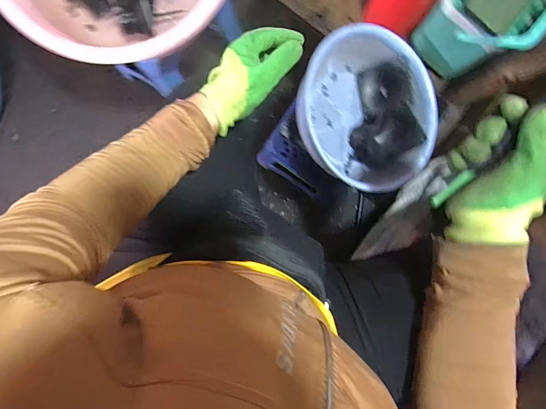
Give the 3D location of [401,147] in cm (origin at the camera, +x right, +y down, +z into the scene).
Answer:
(23.8, -10.7, 58.6)

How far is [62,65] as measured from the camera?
40.96 inches

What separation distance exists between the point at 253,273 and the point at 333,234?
32.98 inches

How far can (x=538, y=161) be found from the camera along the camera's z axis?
0.266 m

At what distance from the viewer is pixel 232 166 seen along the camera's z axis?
1.144m

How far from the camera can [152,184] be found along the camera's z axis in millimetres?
339

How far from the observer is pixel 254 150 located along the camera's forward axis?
1.108 metres

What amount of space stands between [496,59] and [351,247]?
601 millimetres

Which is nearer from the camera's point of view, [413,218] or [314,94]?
[314,94]

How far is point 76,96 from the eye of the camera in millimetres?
1102

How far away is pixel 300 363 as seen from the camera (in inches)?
7.46

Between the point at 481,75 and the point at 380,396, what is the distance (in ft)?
1.995

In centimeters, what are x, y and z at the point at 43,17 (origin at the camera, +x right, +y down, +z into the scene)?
(-41.8, -34.2, 57.7)

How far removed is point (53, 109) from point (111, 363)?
1261mm

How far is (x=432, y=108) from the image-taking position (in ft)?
1.855

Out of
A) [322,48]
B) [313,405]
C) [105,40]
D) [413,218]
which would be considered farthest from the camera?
[413,218]

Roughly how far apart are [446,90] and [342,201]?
517 mm

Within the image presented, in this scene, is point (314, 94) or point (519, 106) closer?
point (519, 106)

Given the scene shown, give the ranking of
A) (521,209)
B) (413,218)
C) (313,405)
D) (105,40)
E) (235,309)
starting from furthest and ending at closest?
1. (413,218)
2. (105,40)
3. (521,209)
4. (235,309)
5. (313,405)

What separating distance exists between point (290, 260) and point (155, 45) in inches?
16.70

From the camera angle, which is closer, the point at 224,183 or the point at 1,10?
the point at 1,10

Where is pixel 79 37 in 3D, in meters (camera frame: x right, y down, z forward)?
(-0.379, -0.327, 0.620)

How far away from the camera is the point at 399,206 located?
3.045 feet
